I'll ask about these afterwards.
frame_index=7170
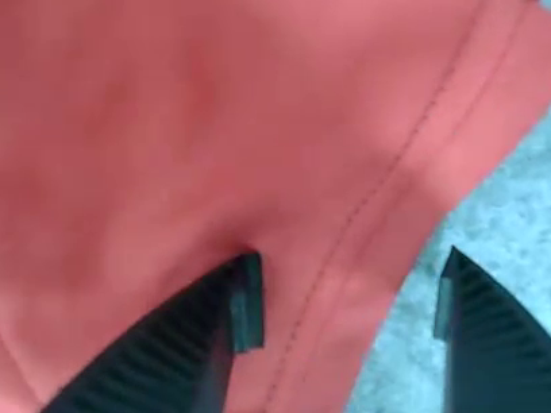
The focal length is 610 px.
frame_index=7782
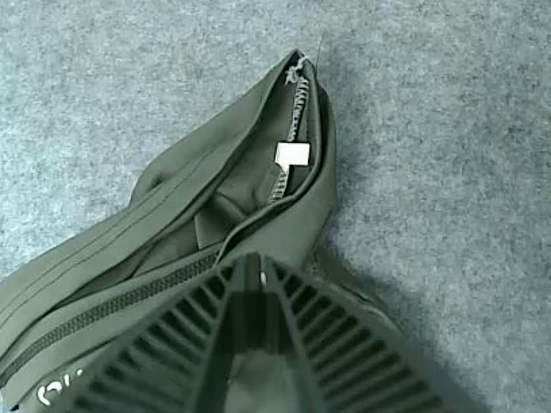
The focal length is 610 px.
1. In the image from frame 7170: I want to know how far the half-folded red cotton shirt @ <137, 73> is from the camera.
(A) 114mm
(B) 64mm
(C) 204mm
A
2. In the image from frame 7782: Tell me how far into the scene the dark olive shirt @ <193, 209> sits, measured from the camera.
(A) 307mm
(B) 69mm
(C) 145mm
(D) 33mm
A
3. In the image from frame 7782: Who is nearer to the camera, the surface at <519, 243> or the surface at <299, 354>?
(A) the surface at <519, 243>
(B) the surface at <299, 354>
B
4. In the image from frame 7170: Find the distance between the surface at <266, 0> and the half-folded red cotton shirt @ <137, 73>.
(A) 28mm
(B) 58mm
A
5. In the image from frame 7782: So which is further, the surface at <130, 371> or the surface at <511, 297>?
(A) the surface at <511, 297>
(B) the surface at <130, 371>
A
